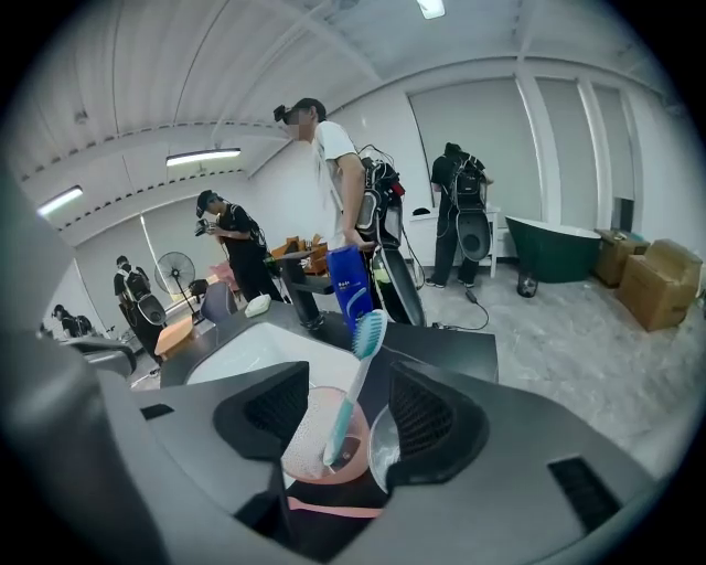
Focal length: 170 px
What's the depth to the spot at pixel (425,294)? I need it in meters.
Answer:
1.69m
Point to the blue bottle.
Answer:
(352,285)
How distant is the spot at pixel (439,274) from the spot at pixel (364,188)? I need it in meters.
Answer:
1.43m
